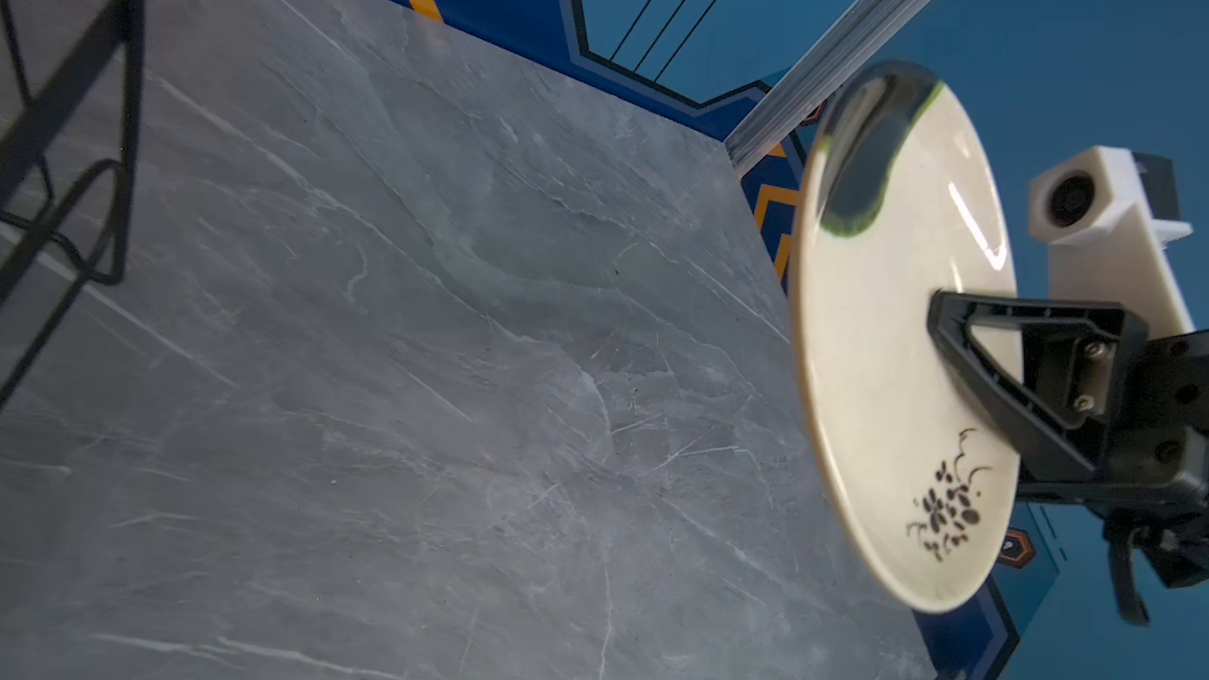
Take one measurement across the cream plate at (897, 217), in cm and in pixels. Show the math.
Physical span ≈ 14.2 cm
Opposite edges: (900, 62), (907, 602)
Span in pixels = √((907 - 900)² + (602 - 62)²) = 540 px
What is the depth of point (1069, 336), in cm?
20.3
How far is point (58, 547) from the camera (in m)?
0.215
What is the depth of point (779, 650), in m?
0.460
